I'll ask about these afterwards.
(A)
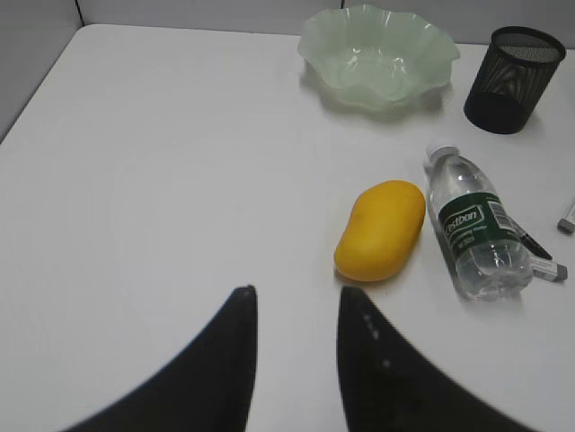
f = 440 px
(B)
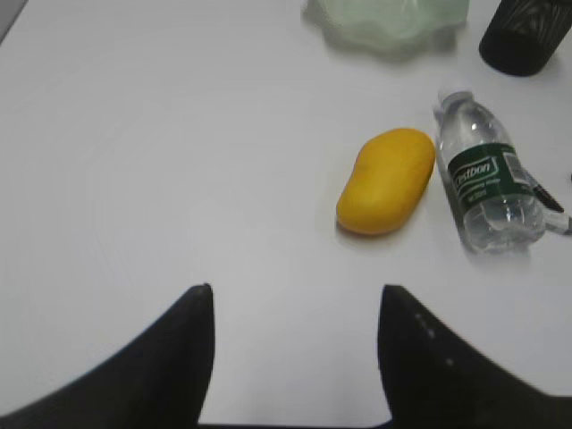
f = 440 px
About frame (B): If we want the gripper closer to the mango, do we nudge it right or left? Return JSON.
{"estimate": "right"}
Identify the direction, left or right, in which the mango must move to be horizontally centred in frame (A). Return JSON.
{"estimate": "left"}
